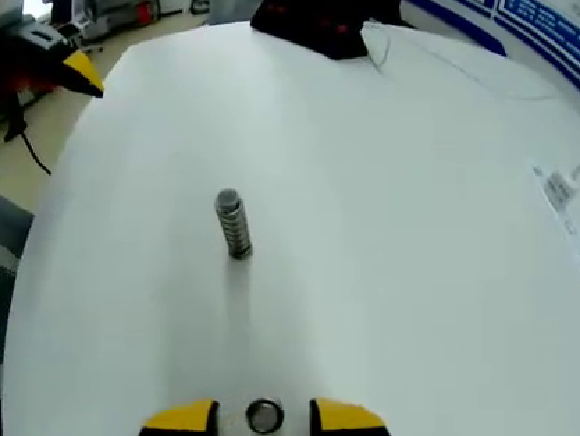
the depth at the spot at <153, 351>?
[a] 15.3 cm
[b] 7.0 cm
[a] 15.3 cm
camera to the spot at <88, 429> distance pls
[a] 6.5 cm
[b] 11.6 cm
[b] 11.6 cm
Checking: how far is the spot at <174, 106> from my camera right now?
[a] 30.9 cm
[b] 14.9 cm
[a] 30.9 cm
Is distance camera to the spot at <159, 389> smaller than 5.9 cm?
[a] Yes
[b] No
[b] No
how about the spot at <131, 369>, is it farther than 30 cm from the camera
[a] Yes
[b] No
[b] No
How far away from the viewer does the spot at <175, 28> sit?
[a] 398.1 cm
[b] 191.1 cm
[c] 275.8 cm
[c] 275.8 cm
